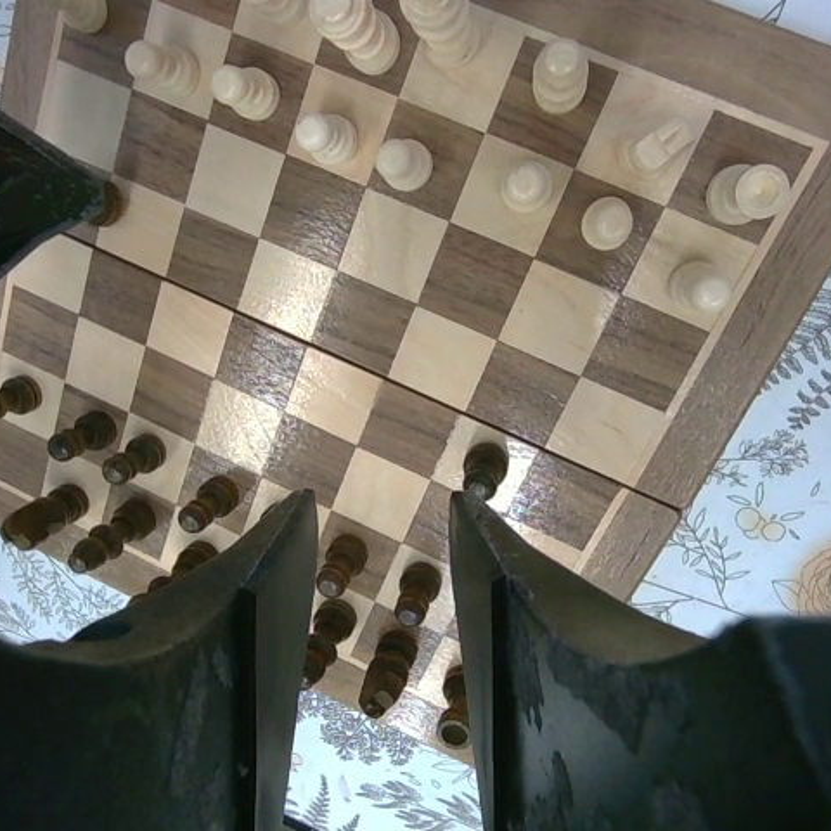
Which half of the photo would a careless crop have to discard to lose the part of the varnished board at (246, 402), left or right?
left

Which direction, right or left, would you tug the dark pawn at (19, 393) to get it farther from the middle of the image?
left

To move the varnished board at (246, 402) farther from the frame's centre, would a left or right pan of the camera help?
right

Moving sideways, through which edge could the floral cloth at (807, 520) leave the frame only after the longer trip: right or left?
left

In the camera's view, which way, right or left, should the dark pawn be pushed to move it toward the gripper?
right

